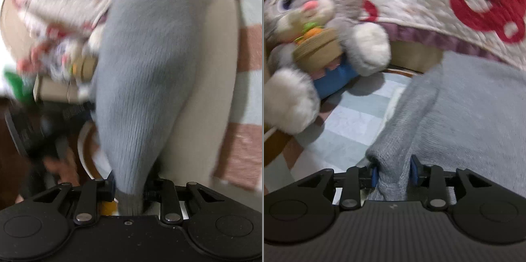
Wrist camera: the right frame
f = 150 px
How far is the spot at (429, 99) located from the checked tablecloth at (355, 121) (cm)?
20.8
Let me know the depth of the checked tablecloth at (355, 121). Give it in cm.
33.0
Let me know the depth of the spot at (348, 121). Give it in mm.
329
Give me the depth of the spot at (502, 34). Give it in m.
0.223
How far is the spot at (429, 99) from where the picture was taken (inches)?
6.6
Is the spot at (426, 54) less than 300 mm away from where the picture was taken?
Nope
